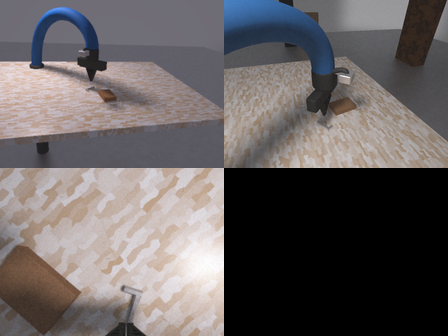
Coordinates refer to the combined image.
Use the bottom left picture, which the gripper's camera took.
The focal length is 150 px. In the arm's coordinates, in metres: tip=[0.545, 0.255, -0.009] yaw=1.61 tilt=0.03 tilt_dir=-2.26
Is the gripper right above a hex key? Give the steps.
Hex key: at (134, 303)
Going straight down, the gripper lands at: (127, 309)
Offset right in the picture ≈ 0.009 m
Offset up in the picture ≈ 0.010 m
Picture right, in the arm's axes = (cos(yaw), sin(yaw)) = (cos(1.61), sin(1.61)) = (-0.039, 0.999)
Picture up, in the arm's axes = (-sin(yaw), cos(yaw)) = (-0.999, -0.039)
Move = offset right × picture right + offset up × picture up = 0.009 × (-0.039, 0.999) + 0.010 × (-0.999, -0.039) = (-0.010, 0.009) m
New position = tip + move = (0.545, 0.255) + (-0.010, 0.009) = (0.535, 0.264) m
Distance to move = √((-0.010)² + 0.009²) = 0.013 m
Lined up (within 0.02 m)? 0.013 < 0.02, so yes
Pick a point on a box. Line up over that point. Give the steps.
Box: at (33, 289)
Going straight down, the gripper lands at: (127, 309)
Offset right in the picture ≈ -0.109 m
Offset up in the picture ≈ 0.028 m
Picture right, in the arm's axes = (cos(yaw), sin(yaw)) = (cos(1.61), sin(1.61)) = (-0.039, 0.999)
Picture up, in the arm's axes = (-sin(yaw), cos(yaw)) = (-0.999, -0.039)
Move = offset right × picture right + offset up × picture up = -0.109 × (-0.039, 0.999) + 0.028 × (-0.999, -0.039) = (-0.024, -0.110) m
New position = tip + move = (0.545, 0.255) + (-0.024, -0.110) = (0.521, 0.145) m
Distance to move = √((-0.024)² + (-0.110)²) = 0.113 m
Lined up to begin with (within 0.02 m)? 0.113 ≥ 0.02, so no
